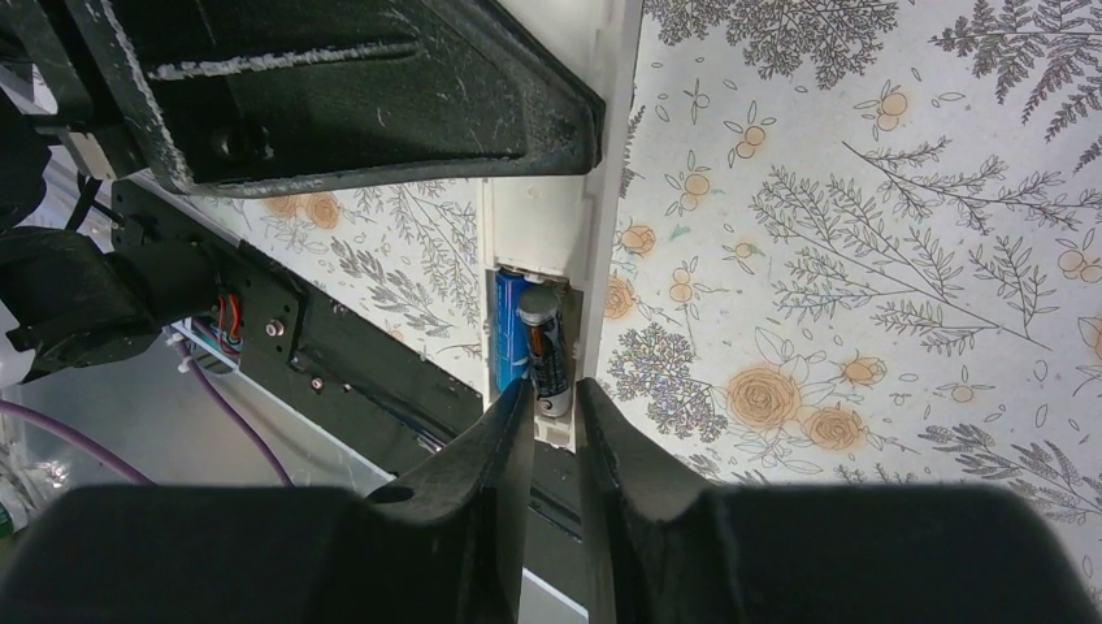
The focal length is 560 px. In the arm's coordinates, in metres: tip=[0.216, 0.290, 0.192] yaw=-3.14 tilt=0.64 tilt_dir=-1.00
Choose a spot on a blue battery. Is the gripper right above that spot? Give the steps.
Blue battery: at (511, 332)
Spot straight below the gripper: (553, 387)
Gap right in the image ≈ -0.008 m
Gap up in the image ≈ 0.017 m
Image right, in the arm's axes = (cos(yaw), sin(yaw)) = (cos(-3.14), sin(-3.14)) = (-1.000, -0.002)
Image up, in the arm's axes = (-sin(yaw), cos(yaw)) = (0.002, -1.000)
Move = gap right × image right + gap up × image up = -0.008 × (-1.000, -0.002) + 0.017 × (0.002, -1.000) = (0.008, -0.017) m
New position = tip + move = (0.216, 0.290) + (0.008, -0.017) = (0.224, 0.273) m
Length of the move = √(0.008² + (-0.017)²) = 0.019 m
Lined up (within 0.02 m)? 0.019 < 0.02, so yes
